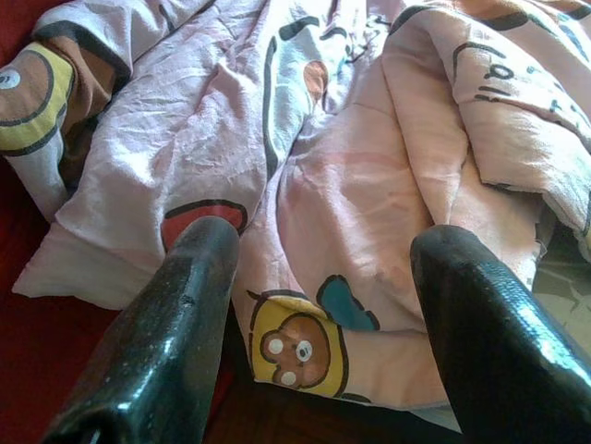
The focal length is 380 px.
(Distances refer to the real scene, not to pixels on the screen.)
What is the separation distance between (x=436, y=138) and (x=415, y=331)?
12.8 cm

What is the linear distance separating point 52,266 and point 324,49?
251 mm

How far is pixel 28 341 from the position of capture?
25.2 cm

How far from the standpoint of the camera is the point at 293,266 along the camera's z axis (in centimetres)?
25.7

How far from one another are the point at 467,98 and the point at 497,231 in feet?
0.293

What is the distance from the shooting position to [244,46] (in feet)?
0.879

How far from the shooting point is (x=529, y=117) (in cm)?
21.9

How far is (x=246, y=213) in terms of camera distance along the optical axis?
257 mm

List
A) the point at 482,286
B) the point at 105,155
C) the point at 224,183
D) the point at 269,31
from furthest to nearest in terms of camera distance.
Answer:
1. the point at 269,31
2. the point at 224,183
3. the point at 105,155
4. the point at 482,286

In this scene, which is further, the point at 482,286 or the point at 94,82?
the point at 94,82

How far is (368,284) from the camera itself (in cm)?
24.6

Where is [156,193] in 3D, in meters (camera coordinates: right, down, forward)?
(-0.084, -0.016, 0.221)

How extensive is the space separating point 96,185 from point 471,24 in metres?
0.262

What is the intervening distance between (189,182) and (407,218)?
0.140 metres

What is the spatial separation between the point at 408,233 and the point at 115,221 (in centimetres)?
17.9

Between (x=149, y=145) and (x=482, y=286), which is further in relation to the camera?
(x=149, y=145)

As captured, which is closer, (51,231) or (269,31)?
(51,231)

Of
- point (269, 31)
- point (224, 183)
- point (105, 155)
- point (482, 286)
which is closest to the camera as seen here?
point (482, 286)

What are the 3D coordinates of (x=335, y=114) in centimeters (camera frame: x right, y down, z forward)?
(3.0, -8.6, 29.9)

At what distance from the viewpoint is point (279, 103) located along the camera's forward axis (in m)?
0.269

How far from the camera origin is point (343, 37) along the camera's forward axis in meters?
0.328

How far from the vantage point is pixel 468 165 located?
0.768ft

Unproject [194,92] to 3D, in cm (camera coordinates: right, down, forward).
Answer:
(-6.8, -8.4, 24.5)
